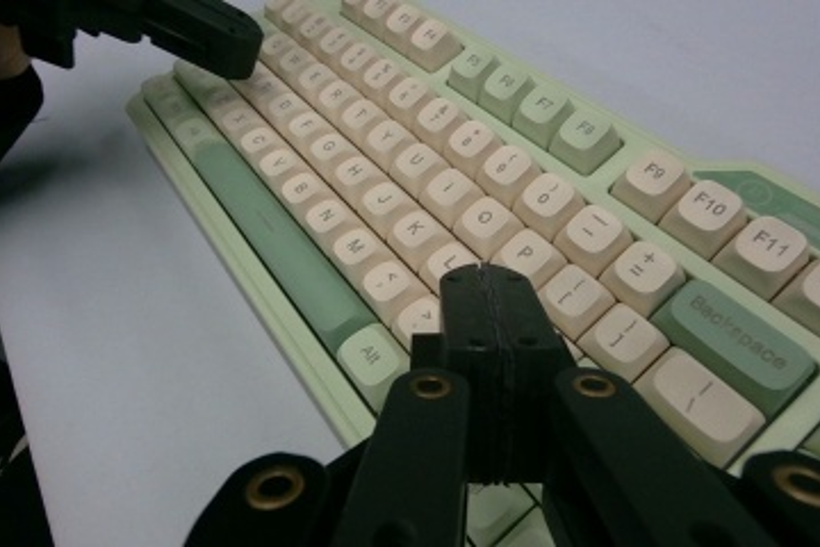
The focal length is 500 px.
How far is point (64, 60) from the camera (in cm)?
20.0
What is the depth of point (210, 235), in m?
0.194
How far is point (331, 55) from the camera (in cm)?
22.3
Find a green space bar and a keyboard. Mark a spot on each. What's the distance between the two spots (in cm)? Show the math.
Green space bar: at (329, 301), depth ≈ 16.0 cm
Keyboard: at (399, 160), depth ≈ 18.4 cm
Difference across the image ≈ 5.5 cm
Depth difference = 18.4 - 16.0 = 2.4 cm
Distance = √(difference across the image² + depth difference²) = √(5.5² + 2.4²) = 6.0 cm
